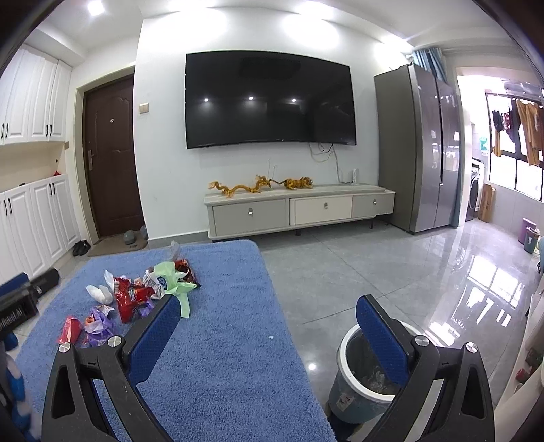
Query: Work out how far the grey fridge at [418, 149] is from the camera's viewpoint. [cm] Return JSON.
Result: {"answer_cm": 143.4}
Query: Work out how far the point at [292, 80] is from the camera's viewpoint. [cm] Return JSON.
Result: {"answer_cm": 143.7}
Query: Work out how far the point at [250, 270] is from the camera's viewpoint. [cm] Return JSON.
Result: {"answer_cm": 46.0}
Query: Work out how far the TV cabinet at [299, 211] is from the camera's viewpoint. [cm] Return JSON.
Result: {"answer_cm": 166.4}
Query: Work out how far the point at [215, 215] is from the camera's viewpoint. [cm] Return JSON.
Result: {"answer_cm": 148.9}
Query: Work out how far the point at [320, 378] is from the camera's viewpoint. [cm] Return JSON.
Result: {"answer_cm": 61.0}
